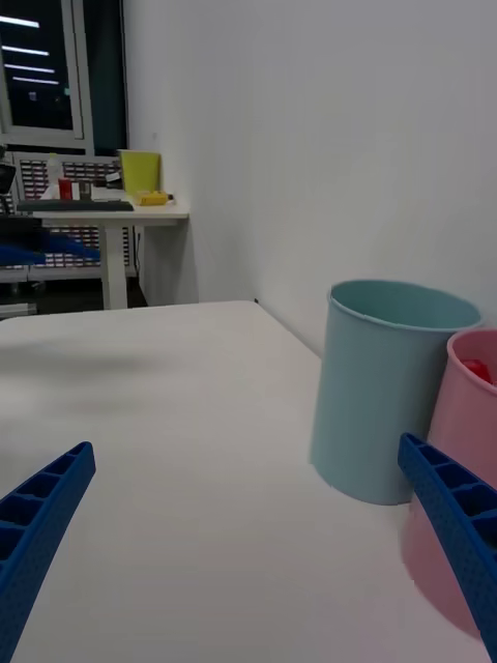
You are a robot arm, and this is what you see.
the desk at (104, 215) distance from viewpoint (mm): 1552
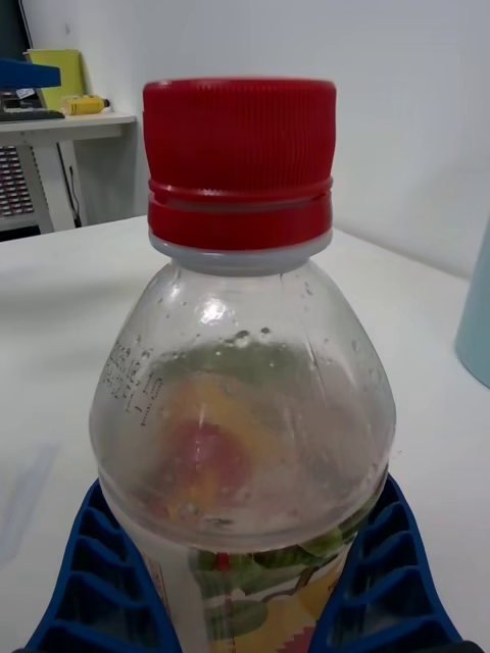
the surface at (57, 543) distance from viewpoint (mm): 215
